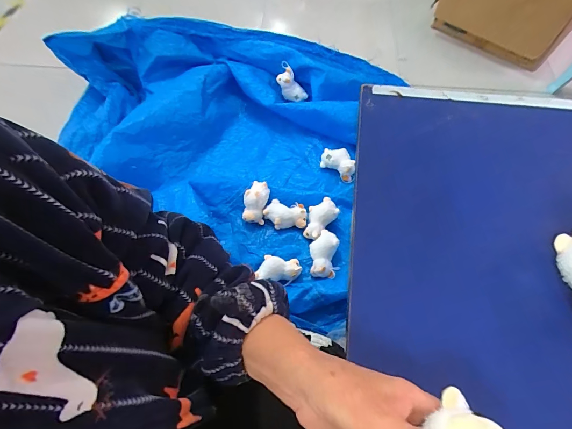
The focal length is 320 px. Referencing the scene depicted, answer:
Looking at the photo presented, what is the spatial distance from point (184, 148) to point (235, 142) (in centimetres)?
18.0

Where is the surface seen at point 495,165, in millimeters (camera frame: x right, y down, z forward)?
(255, -60, 392)

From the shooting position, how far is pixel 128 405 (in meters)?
0.211

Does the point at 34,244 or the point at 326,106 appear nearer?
the point at 34,244

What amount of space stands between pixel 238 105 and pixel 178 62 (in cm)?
23.4

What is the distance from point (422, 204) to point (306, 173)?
0.683 metres

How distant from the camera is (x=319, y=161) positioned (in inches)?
42.06

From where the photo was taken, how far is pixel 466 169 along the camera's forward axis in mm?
395

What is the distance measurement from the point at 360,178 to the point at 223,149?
0.758 m

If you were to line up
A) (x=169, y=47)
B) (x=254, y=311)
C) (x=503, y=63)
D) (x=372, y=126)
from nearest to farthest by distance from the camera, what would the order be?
(x=254, y=311) → (x=372, y=126) → (x=169, y=47) → (x=503, y=63)

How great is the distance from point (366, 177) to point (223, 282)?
21.4 centimetres

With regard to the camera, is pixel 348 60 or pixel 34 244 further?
pixel 348 60

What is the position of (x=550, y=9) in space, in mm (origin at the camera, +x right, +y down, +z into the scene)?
(933, -722, 1139)

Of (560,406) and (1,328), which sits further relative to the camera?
(560,406)

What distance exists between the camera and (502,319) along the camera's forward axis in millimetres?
314

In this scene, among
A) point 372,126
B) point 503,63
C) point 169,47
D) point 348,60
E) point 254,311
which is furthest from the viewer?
point 503,63

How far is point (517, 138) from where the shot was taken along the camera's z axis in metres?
0.410

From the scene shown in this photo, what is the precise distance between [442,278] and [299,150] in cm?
80.8

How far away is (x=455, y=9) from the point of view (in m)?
1.356

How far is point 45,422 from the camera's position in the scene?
0.580 ft

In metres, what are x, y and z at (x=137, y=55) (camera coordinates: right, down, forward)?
(-0.486, -0.522, 1.059)

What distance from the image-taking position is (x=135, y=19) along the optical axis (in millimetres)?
972

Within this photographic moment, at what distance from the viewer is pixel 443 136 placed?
41.7 cm
